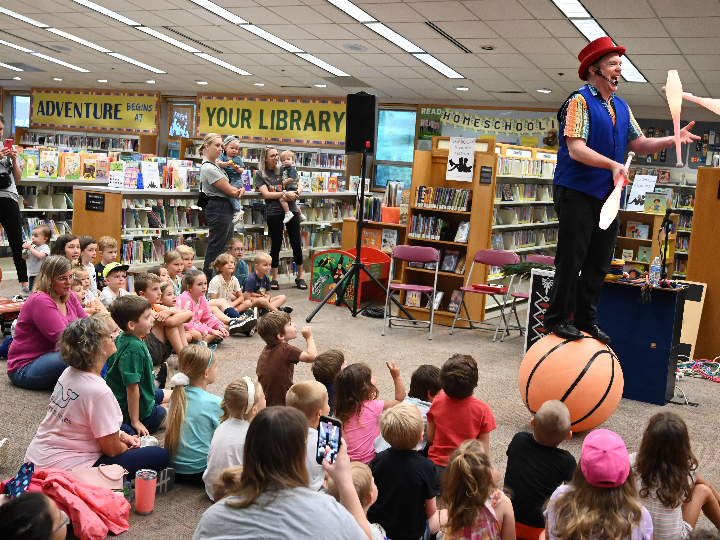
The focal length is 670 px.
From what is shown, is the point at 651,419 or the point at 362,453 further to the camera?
the point at 362,453

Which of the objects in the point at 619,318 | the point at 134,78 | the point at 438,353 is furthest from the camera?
the point at 134,78

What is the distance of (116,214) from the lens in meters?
7.34

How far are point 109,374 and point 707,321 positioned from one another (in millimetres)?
5721

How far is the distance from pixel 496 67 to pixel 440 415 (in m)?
8.68

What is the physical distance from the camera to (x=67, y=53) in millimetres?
13925

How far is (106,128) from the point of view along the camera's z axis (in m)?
19.0

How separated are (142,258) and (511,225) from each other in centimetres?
453

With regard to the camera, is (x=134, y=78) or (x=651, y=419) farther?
(x=134, y=78)

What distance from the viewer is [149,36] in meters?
11.3

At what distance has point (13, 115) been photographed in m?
21.6

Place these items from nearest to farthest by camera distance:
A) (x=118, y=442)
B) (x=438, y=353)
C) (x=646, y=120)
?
(x=118, y=442) < (x=438, y=353) < (x=646, y=120)

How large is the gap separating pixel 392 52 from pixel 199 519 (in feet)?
29.2

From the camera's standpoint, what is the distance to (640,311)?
4.94 meters

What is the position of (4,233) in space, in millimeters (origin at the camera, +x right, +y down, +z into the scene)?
(-4390, -449, 8436)

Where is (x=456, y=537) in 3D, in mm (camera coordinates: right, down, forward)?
(318, 879, 2212)

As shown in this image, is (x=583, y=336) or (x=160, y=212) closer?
(x=583, y=336)

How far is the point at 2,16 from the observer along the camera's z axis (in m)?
11.2

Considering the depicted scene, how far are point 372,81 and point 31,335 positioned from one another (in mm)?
10230

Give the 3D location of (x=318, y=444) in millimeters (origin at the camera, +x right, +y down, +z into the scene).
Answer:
(-114, 484, 1869)

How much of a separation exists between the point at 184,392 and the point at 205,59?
35.5 ft

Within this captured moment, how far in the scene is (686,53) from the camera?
8.51 meters

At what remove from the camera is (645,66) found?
934 cm
